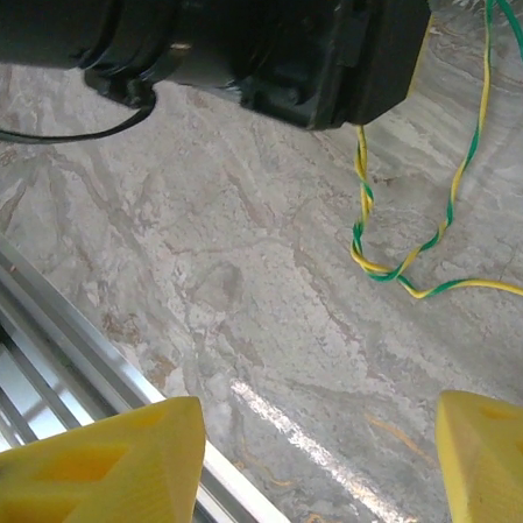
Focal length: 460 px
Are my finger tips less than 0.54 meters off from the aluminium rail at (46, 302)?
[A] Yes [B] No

[A] Yes

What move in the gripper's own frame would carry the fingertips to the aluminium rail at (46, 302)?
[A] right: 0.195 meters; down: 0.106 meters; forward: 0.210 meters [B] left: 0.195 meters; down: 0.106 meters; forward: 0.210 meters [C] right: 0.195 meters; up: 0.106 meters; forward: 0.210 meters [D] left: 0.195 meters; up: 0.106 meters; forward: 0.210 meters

[B] left: 0.195 meters; down: 0.106 meters; forward: 0.210 meters

